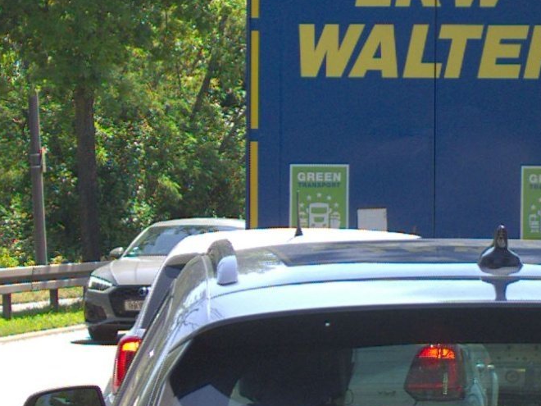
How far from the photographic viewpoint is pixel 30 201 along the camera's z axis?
5256 centimetres

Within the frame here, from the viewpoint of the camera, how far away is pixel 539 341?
168 inches

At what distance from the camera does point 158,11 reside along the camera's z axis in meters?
40.0

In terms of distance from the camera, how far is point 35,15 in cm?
4059

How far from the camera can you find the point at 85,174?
5011 centimetres

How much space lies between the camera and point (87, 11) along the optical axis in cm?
4007

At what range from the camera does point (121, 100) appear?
42.7 metres

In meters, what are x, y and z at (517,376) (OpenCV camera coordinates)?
(0.38, 0.26, 4.32)

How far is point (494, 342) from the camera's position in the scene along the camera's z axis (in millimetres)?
4308

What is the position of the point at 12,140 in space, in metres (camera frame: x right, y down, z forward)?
(-5.00, -1.20, 54.50)

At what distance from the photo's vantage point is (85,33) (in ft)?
130
